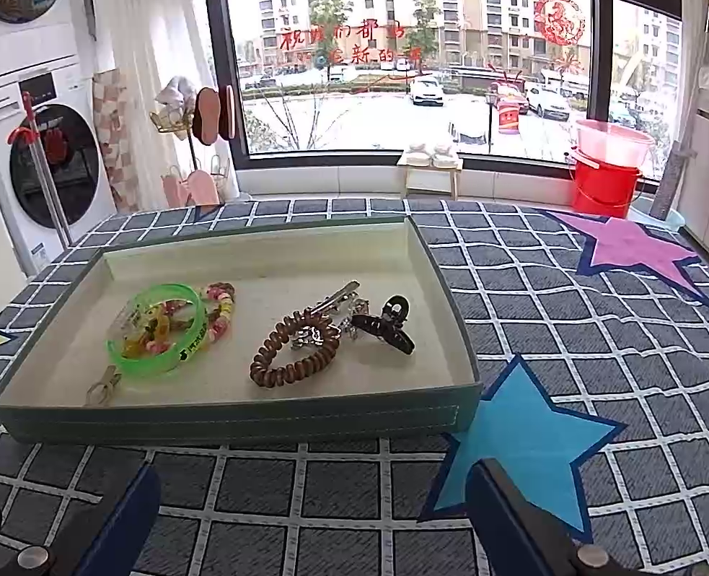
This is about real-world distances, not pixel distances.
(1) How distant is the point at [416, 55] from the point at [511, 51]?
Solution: 440 millimetres
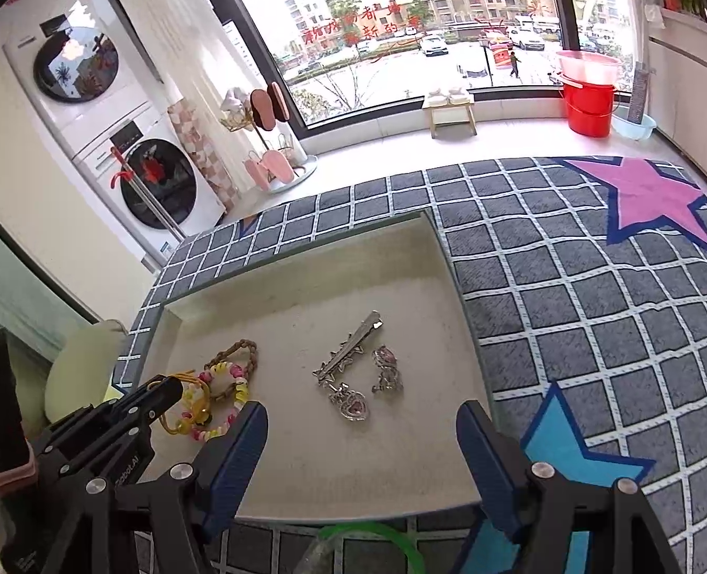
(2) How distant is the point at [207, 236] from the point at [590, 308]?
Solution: 472 millimetres
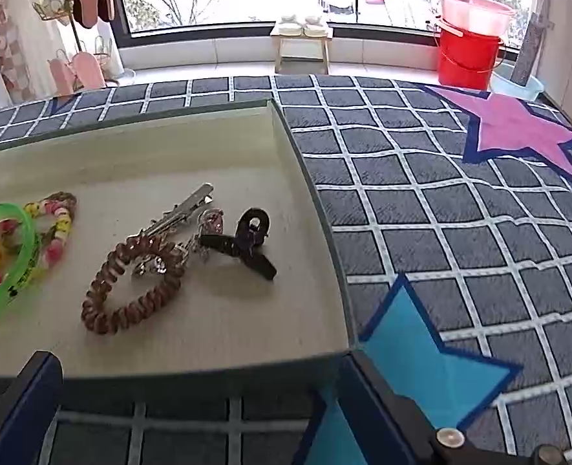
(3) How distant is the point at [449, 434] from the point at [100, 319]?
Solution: 159 millimetres
